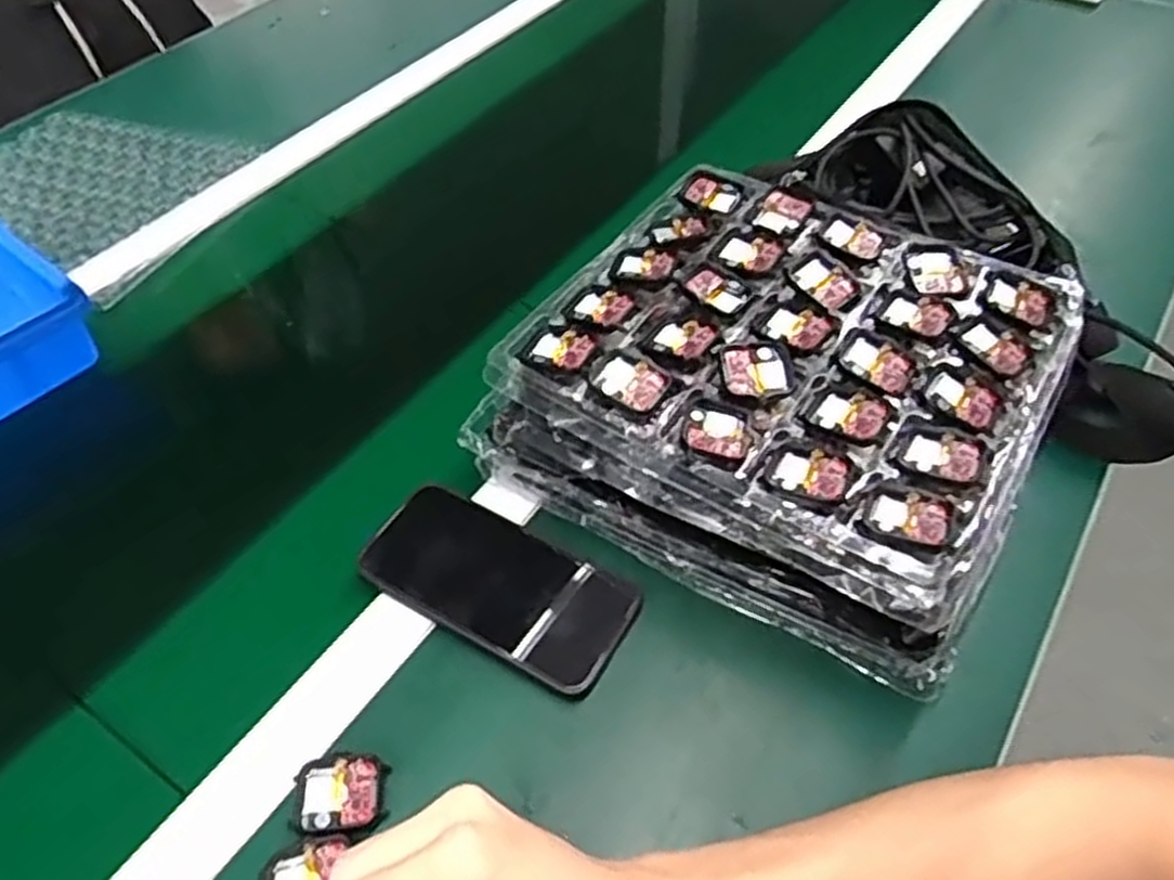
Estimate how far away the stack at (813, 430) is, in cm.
56.1
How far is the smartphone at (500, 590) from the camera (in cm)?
50.4
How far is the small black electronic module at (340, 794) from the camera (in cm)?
44.0
